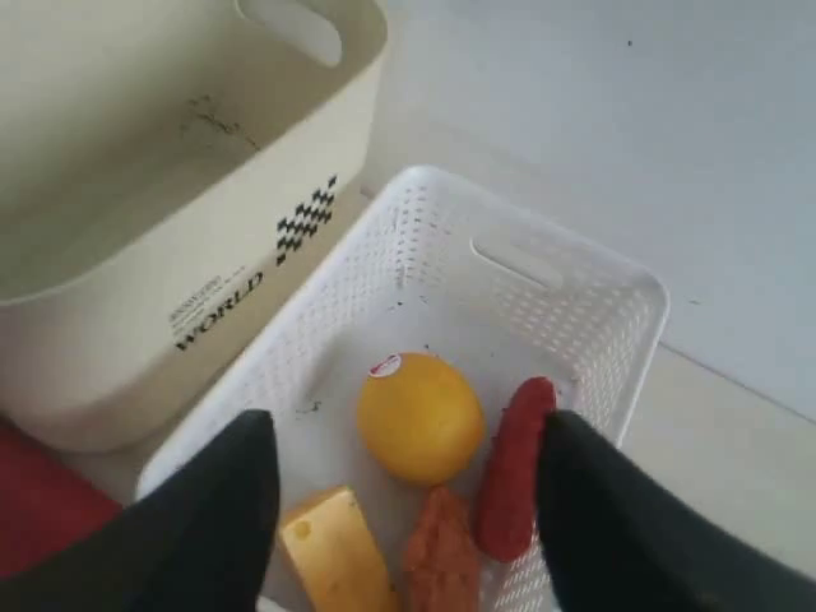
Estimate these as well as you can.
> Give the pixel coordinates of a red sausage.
514,466
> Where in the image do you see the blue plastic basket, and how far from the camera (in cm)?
I can't answer that: there isn't a blue plastic basket in the photo.
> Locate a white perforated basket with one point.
574,293
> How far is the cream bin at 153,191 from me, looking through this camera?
40.2 cm.
